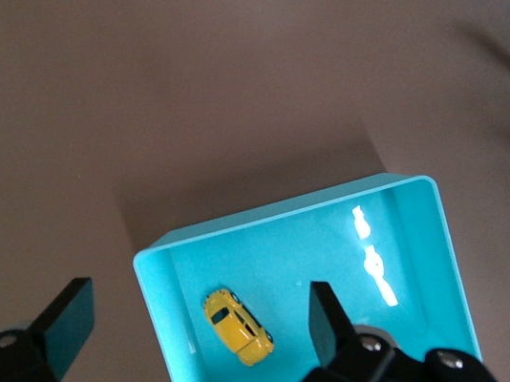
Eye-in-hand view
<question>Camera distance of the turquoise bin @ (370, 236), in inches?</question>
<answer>Approximately 18.7 inches</answer>
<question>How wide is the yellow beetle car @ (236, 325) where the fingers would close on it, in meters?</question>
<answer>Approximately 0.047 meters</answer>
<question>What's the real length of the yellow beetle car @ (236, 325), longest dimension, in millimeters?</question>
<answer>Approximately 104 millimeters</answer>
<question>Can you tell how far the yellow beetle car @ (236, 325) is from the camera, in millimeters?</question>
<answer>Approximately 456 millimeters</answer>
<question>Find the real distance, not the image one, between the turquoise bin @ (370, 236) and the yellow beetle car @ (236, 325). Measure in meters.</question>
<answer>Approximately 0.204 meters</answer>
